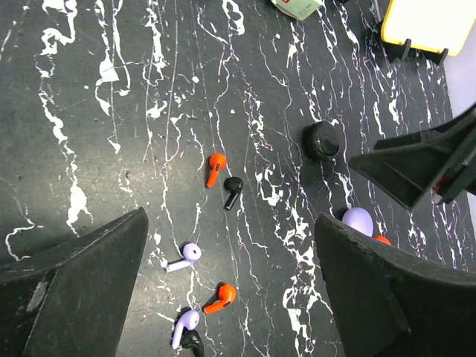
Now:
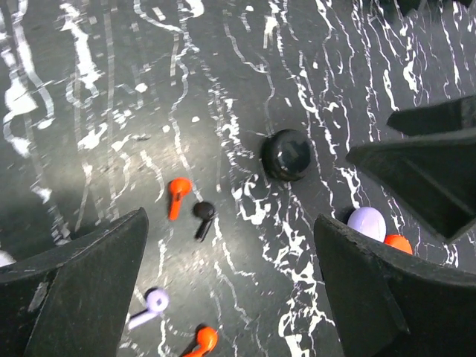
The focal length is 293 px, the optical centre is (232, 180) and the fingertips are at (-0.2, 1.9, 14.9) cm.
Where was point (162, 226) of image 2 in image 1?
[200, 191]
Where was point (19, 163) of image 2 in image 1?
[102, 119]
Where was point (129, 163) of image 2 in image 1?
[180, 135]
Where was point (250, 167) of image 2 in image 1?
[269, 158]
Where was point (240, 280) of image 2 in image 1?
[255, 250]
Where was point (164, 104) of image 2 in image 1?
[211, 95]
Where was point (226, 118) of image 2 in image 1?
[255, 115]
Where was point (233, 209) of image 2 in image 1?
[255, 189]
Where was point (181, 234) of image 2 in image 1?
[214, 201]
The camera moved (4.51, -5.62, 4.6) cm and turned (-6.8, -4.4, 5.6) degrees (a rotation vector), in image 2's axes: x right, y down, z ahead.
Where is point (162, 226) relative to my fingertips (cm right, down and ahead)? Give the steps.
Same point in image 1: (200, 191)
Lens distortion: small
Without the rotation = (200, 191) rotated by (6.8, 4.4, -5.6) degrees = (222, 158)
Shift in y = 158 − 226 = -68 px
Pixels from centre = 158 − 180 = -22 px
Depth = (focal length × move down − pixels from centre × move ahead) ÷ shift = (293 × (-5.62) − (-22) × 4.6) ÷ (-68) = (-1646.66 − (-101.2)) ÷ (-68) = -1545.46 ÷ (-68) = 22.7 cm
Right of the camera = (x − centre x) × depth ÷ focal length = (162 − 232) × 22.7 ÷ 293 = -5.4 cm
Down from the camera = (y − centre y) × depth ÷ focal length = (226 − 180) × 22.7 ÷ 293 = 3.6 cm
Offset = (right, down, depth) − fingertips = (-5.4, 3.6, 22.7) − (-0.2, 1.9, 14.9) = (-5.2, 1.7, 7.8) cm
Between the fingers? no
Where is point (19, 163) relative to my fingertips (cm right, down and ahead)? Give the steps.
Same point in image 1: (102, 119)
Lens distortion: small
Without the rotation = (102, 119) rotated by (6.8, 4.4, -5.6) degrees = (118, 96)
Shift in x = 118 − 19 = 99 px
Pixels from centre = 118 − 232 = -114 px
Depth = (focal length × move right − pixels from centre × move ahead) ÷ shift = (293 × 4.51 − (-114) × 4.6) ÷ 99 = (1321.43 − (-524.4)) ÷ 99 = 1845.83 ÷ 99 = 18.6 cm
Right of the camera ≈ -13.7 cm
Down from the camera ≈ -1.1 cm
Offset = (right, down, depth) − fingertips = (-13.7, -1.1, 18.6) − (-0.2, 1.9, 14.9) = (-13.5, -3.0, 3.7) cm
Between the fingers? no
